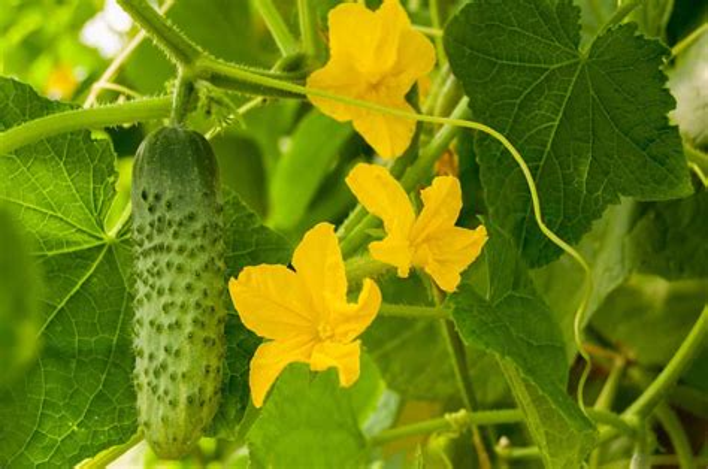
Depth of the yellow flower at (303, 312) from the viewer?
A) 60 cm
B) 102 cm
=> A
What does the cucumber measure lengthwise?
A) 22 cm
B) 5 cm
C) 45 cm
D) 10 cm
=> D
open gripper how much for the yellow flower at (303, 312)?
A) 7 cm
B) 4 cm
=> B
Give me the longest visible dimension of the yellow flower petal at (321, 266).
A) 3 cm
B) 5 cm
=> A
